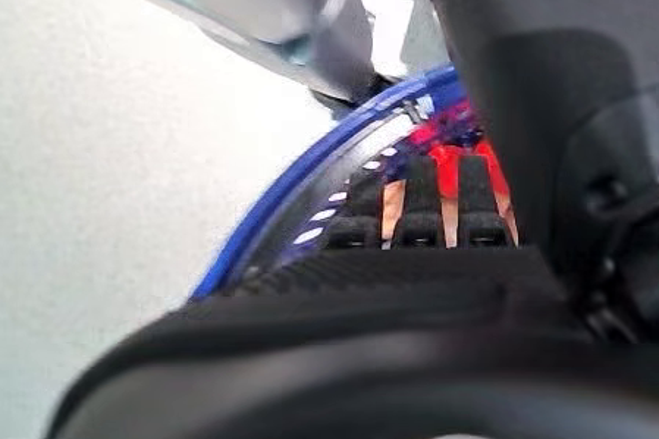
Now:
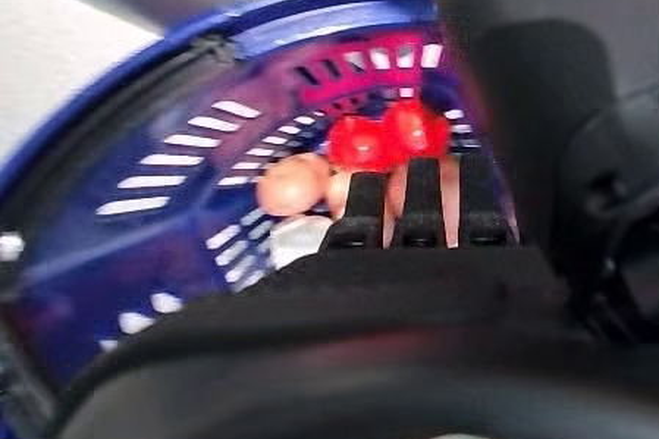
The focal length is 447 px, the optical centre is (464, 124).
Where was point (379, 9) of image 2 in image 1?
hidden
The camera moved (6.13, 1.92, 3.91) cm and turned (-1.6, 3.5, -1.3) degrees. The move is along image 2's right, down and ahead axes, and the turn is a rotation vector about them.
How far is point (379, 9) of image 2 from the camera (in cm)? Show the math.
Same point in image 1: hidden, so can't triangulate
Depth ≈ 21.2 cm
